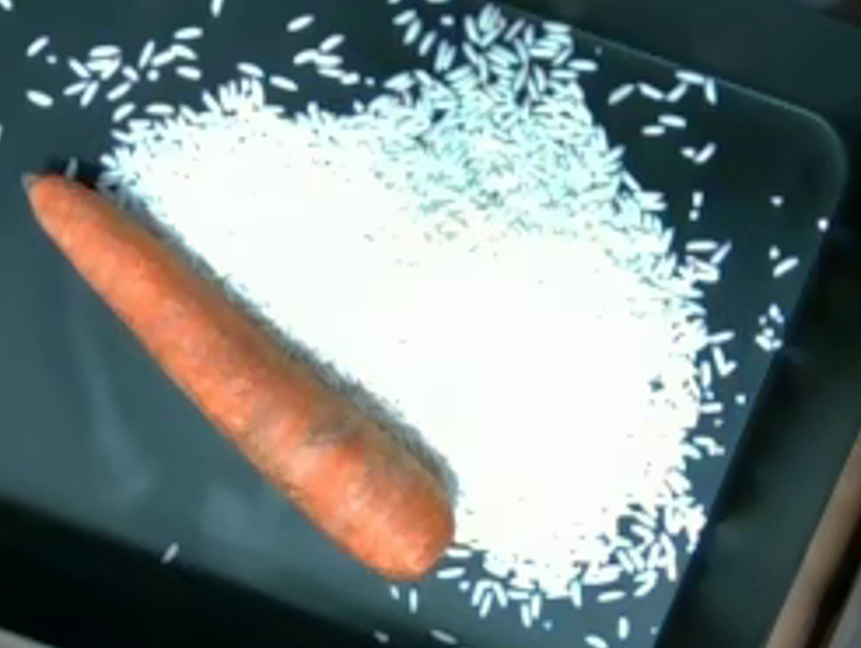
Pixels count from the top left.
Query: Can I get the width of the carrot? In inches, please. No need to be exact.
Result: approx. 1 inch
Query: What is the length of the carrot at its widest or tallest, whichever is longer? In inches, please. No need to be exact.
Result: approx. 5 inches
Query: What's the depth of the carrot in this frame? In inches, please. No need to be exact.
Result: approx. 11 inches
